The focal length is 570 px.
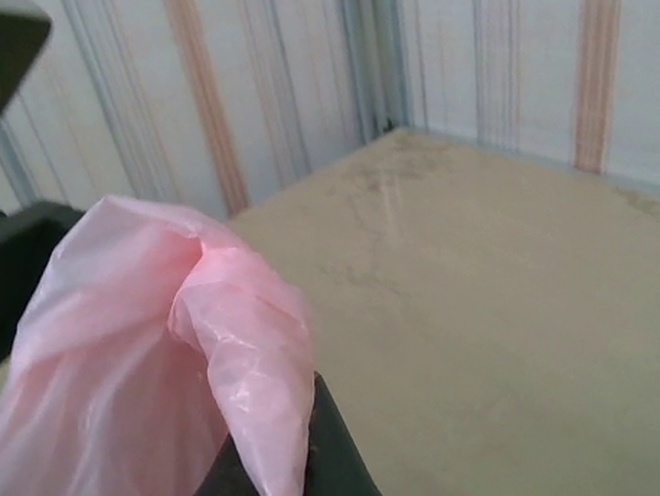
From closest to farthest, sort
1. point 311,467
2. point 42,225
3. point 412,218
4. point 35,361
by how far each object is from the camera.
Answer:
point 311,467 → point 35,361 → point 42,225 → point 412,218

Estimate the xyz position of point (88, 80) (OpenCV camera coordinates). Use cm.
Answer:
(-25.1, -17.5, 56.2)

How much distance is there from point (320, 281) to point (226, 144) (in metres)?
0.264

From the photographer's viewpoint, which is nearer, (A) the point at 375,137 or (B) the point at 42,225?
(B) the point at 42,225

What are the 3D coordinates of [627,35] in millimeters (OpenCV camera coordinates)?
(275, -197, 534)

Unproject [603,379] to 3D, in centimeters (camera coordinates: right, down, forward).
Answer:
(17.5, 8.4, 38.7)

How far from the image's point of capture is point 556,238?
51.7 centimetres

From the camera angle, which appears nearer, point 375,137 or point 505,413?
point 505,413

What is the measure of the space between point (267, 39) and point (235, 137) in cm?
12.6

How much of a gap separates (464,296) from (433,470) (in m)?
0.161

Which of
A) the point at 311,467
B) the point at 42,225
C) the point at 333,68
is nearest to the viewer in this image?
the point at 311,467

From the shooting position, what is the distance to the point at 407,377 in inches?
16.27

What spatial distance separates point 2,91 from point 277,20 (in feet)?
2.057

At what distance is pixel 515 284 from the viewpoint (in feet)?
1.564

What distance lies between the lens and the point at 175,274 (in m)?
0.096

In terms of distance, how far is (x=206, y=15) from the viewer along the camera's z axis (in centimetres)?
61.7

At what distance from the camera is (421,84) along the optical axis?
0.760 metres

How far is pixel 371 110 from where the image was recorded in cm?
81.3

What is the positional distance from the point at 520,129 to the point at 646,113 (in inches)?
5.57

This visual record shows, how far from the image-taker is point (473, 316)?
454 mm

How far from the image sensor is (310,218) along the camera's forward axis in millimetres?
614

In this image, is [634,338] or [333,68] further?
[333,68]

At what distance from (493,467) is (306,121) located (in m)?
0.523
